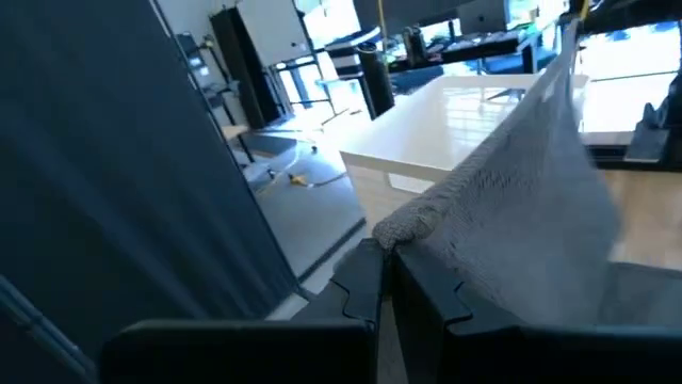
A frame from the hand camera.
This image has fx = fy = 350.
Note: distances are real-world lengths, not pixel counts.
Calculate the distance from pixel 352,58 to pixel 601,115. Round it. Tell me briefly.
~156 cm

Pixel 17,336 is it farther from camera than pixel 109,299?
Nope

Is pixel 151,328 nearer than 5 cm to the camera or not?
Yep

